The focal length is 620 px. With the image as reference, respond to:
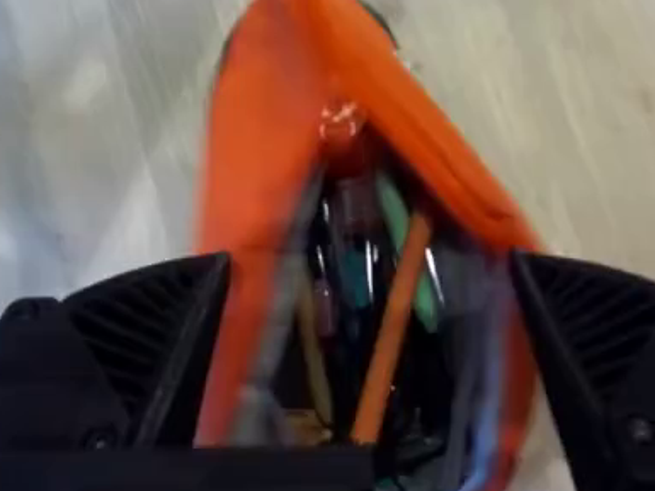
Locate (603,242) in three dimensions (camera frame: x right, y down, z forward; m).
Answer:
(0.129, -0.002, 0.284)

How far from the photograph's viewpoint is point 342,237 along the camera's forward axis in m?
0.239

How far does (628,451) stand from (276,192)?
146 mm

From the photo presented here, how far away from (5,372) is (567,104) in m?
0.258

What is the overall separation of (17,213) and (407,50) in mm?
196

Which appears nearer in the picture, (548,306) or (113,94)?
(548,306)

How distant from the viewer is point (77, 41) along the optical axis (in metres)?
0.298

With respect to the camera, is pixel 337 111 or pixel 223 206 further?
pixel 223 206

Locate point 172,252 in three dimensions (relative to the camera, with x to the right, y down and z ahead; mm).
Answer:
(-70, 3, 289)

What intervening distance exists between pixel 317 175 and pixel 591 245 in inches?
5.74

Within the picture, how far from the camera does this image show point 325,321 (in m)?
0.250

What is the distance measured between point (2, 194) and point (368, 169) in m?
0.177

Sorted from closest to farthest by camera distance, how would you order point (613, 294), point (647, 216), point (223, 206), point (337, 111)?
point (613, 294), point (337, 111), point (223, 206), point (647, 216)

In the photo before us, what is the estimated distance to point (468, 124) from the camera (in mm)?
290

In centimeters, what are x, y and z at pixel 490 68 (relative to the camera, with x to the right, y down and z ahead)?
(7.8, -8.5, 29.1)

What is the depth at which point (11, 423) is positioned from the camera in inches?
4.57

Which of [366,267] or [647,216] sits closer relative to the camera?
[366,267]

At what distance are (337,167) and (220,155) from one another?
0.164 feet

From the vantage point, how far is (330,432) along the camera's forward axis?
25.2 centimetres

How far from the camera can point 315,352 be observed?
25.4 cm

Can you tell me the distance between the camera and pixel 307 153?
0.205 metres

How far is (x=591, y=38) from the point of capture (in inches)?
11.47

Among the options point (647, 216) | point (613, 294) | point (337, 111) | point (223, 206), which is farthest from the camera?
point (647, 216)
